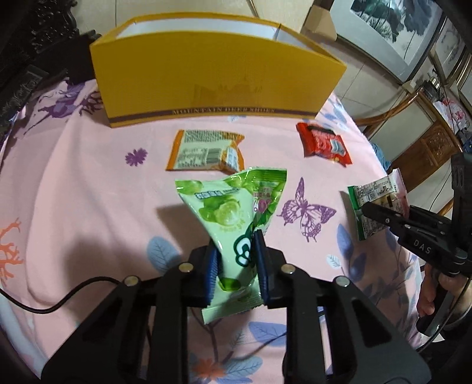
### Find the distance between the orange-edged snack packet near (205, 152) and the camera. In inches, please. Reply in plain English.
From the viewpoint of this photo, the orange-edged snack packet near (205, 152) is 7.2 inches away.

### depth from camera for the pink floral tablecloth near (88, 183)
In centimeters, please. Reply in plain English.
The pink floral tablecloth near (88, 183) has a depth from the camera of 15.0 centimeters.

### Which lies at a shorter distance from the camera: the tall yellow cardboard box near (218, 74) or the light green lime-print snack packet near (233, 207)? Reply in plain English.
Looking at the tall yellow cardboard box near (218, 74) and the light green lime-print snack packet near (233, 207), what sits nearer the lens is the light green lime-print snack packet.

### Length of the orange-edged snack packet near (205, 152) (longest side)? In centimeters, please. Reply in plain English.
The overall length of the orange-edged snack packet near (205, 152) works out to 7.7 centimeters.

